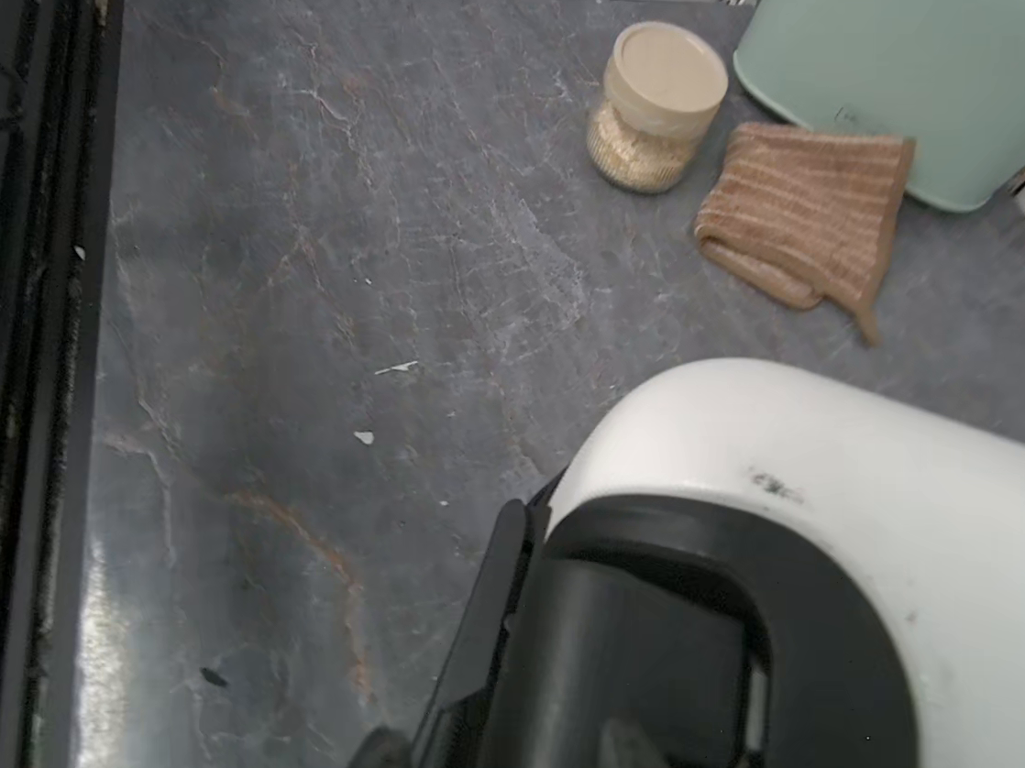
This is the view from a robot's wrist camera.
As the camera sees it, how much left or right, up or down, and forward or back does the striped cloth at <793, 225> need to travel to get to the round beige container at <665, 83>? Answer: Left 102 mm, then up 75 mm, then back 41 mm.
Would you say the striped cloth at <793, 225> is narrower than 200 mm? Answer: Yes.
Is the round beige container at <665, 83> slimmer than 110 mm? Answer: Yes.
